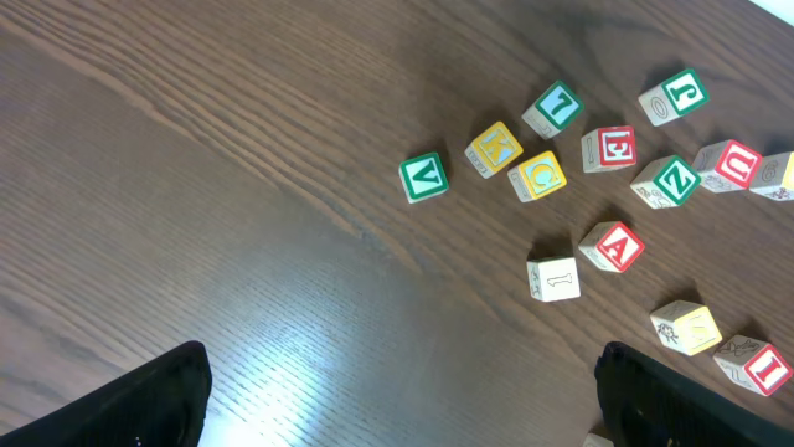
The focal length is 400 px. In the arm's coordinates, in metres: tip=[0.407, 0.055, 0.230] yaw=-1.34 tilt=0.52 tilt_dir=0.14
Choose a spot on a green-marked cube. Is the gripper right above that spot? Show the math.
Green-marked cube: at (423, 178)
Going straight down, the gripper lands at: (383, 282)
Gap right in the image ≈ 0.028 m
Gap up in the image ≈ 0.082 m
Image right, in the arm's axes = (cos(yaw), sin(yaw)) = (cos(-1.34), sin(-1.34)) = (0.229, -0.973)
Image up, in the arm's axes = (-sin(yaw), cos(yaw)) = (0.973, 0.229)
Move = gap right × image right + gap up × image up = 0.028 × (0.229, -0.973) + 0.082 × (0.973, 0.229) = (0.086, -0.008) m
Target = tip + move = (0.407, 0.055) + (0.086, -0.008) = (0.493, 0.047) m
Length of the move = √(0.086² + (-0.008)²) = 0.086 m
Lined up (within 0.02 m)? 0.086 ≥ 0.02, so no
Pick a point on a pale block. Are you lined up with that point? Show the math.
Pale block: at (552, 272)
Going straight down, the gripper lands at: (383, 282)
Gap right in the image ≈ 0.128 m
Gap up in the image ≈ 0.012 m
Image right, in the arm's axes = (cos(yaw), sin(yaw)) = (cos(-1.34), sin(-1.34)) = (0.229, -0.973)
Image up, in the arm's axes = (-sin(yaw), cos(yaw)) = (0.973, 0.229)
Move = gap right × image right + gap up × image up = 0.128 × (0.229, -0.973) + 0.012 × (0.973, 0.229) = (0.041, -0.122) m
Target = tip + move = (0.407, 0.055) + (0.041, -0.122) = (0.448, -0.067) m
Length of the move = √(0.041² + (-0.122)²) = 0.129 m
Lined up (within 0.02 m)? 0.129 ≥ 0.02, so no
